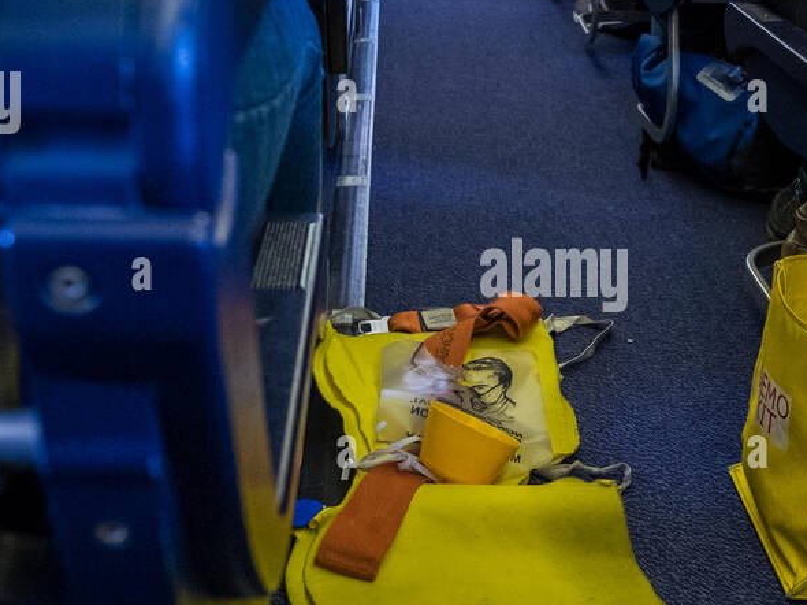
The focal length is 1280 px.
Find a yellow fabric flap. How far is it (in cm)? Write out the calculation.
Pixel: (494, 586)
Opposite edges: (292, 597), (647, 583)
Span in pixels = sqrt((647 - 292)^2 + (597 - 583)^2) = 355 px
Real span: about 28.1 cm
Distance = focal length * real span / span in pixels = 1280 * 28.1 / 355 = 101.3 cm
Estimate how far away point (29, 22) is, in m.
0.442
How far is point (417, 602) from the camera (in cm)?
99.6
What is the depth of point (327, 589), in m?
0.997
